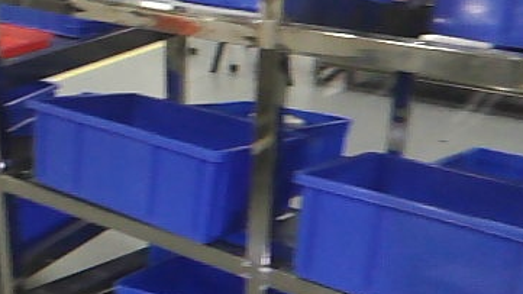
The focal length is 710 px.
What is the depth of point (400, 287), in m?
1.052
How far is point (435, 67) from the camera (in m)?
0.928
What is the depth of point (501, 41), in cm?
125.0
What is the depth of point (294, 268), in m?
1.148
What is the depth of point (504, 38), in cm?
124.5
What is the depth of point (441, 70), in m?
0.925
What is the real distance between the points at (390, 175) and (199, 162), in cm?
39.8
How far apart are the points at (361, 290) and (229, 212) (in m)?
0.302
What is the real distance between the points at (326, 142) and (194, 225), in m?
0.626
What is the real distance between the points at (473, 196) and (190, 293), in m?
0.806
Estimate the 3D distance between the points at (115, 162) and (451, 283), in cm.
61.8
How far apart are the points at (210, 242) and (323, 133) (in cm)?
57.9
